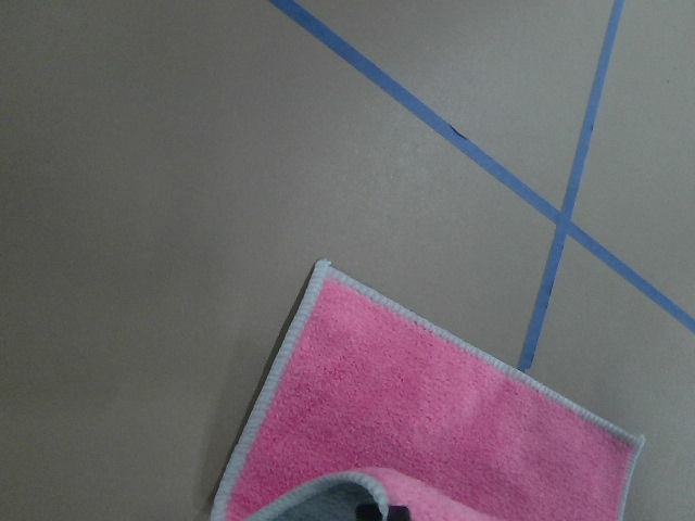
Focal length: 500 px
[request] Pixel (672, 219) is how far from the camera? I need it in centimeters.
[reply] ~39.0 cm
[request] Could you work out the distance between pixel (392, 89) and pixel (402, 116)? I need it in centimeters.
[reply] ~1.6 cm
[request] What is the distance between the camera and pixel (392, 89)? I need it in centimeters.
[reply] ~28.4 cm
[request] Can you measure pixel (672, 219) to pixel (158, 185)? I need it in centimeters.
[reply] ~37.6 cm
